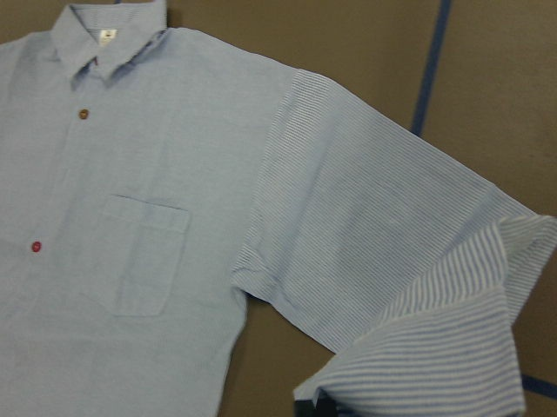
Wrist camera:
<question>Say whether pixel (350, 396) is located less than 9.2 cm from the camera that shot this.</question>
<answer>no</answer>
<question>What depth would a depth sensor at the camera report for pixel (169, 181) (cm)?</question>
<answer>42.3</answer>
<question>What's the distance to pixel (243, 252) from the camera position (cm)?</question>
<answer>37.4</answer>
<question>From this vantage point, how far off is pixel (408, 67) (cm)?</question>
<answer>36.5</answer>
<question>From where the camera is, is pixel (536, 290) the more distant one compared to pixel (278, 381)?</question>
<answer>no</answer>
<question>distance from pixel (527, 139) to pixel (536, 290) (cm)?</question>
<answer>11.8</answer>
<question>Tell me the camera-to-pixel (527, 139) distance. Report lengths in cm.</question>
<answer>31.8</answer>
